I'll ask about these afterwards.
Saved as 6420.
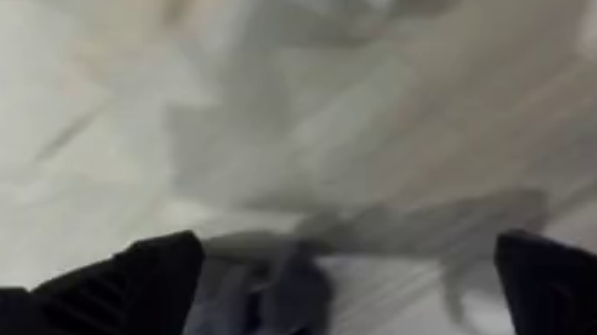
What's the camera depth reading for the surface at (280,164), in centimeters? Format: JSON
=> {"result_cm": 24.3}
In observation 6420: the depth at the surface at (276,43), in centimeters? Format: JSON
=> {"result_cm": 22.5}
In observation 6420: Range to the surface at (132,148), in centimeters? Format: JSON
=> {"result_cm": 25.5}
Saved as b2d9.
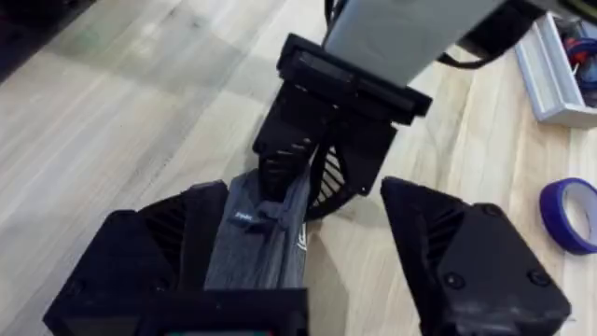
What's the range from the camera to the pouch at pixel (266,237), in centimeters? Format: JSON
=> {"result_cm": 24.1}
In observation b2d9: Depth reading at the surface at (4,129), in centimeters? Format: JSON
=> {"result_cm": 27.7}
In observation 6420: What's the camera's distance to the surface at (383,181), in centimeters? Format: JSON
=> {"result_cm": 23.7}
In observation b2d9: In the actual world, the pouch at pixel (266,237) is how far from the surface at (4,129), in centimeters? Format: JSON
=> {"result_cm": 23.4}
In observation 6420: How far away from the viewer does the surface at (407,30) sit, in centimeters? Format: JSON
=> {"result_cm": 21.4}
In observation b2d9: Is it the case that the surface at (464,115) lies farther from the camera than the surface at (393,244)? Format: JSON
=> {"result": true}
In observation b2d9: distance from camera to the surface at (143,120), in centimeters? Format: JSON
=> {"result_cm": 31.6}
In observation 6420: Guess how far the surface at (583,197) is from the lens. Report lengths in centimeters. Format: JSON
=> {"result_cm": 22.3}
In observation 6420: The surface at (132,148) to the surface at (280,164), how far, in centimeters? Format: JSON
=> {"result_cm": 5.8}
